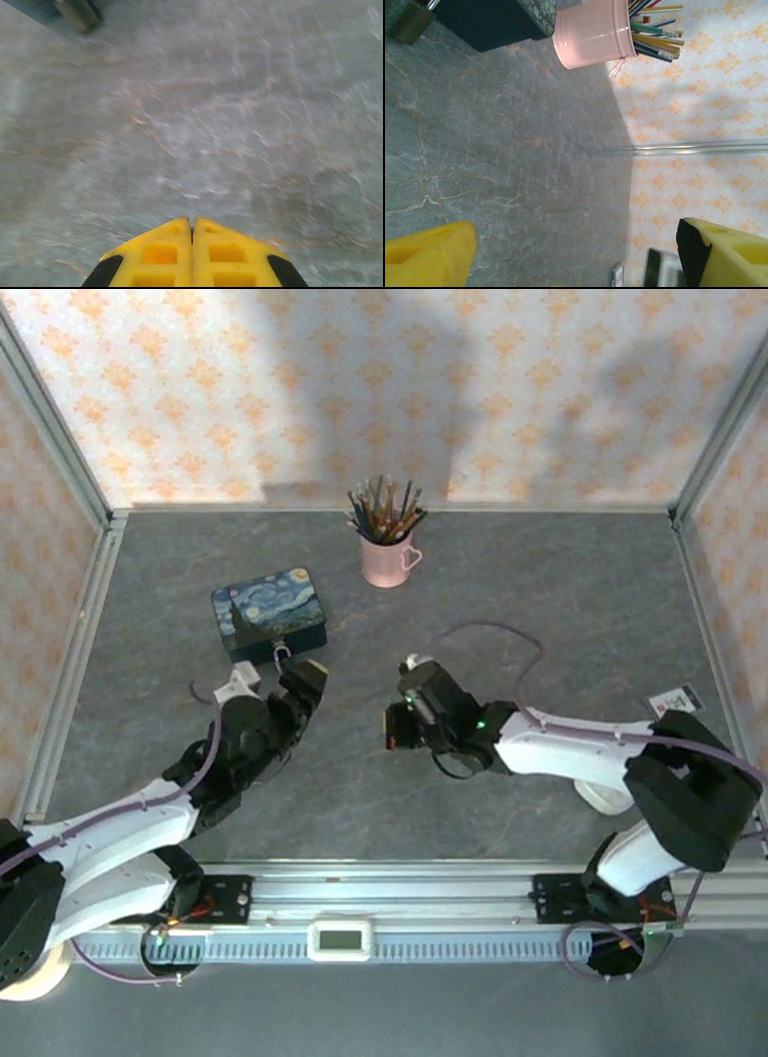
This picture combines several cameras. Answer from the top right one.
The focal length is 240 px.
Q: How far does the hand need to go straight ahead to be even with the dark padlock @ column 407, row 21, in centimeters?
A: About 9.0 centimeters along the axis.
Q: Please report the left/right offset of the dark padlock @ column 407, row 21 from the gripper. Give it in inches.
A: Maybe 4.1 inches left.
